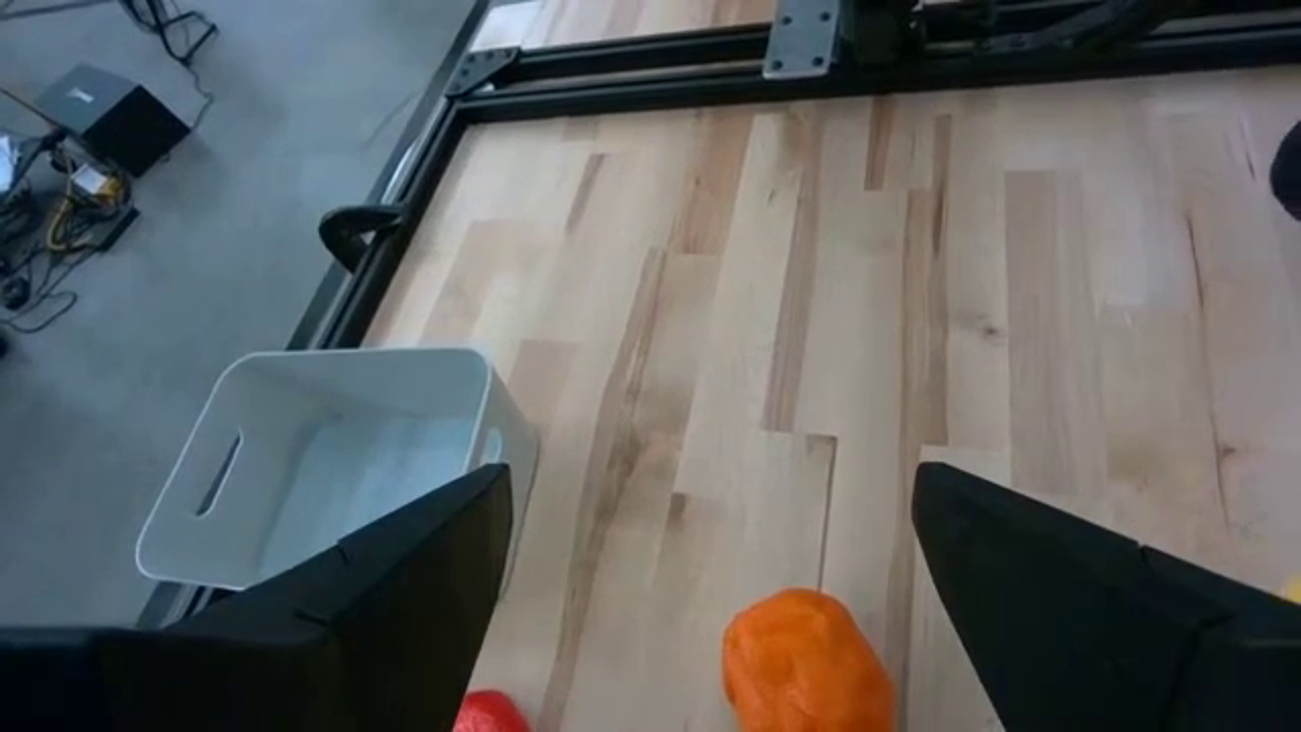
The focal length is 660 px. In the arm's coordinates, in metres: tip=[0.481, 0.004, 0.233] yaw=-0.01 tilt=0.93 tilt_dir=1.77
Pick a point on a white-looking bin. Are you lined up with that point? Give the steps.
White-looking bin: pixel (336, 430)
Where the gripper would land if lowered straight down: (805, 656)
Gap right in the image ≈ -0.312 m
Gap up in the image ≈ 0.167 m
Image right, in the arm's axes = (cos(yaw), sin(yaw)) = (cos(-0.01), sin(-0.01)) = (1.000, -0.010)
Image up, in the arm's axes = (-sin(yaw), cos(yaw)) = (0.010, 1.000)
Move = gap right * image right + gap up * image up = -0.312 * (1.000, -0.010) + 0.167 * (0.010, 1.000) = (-0.310, 0.170) m
New position = tip + move = (0.481, 0.004) + (-0.310, 0.170) = (0.171, 0.174) m
Distance to move = sqrt((-0.310)^2 + 0.170^2) = 0.354 m
Lined up (within 0.02 m)? 0.354 >= 0.02, so no
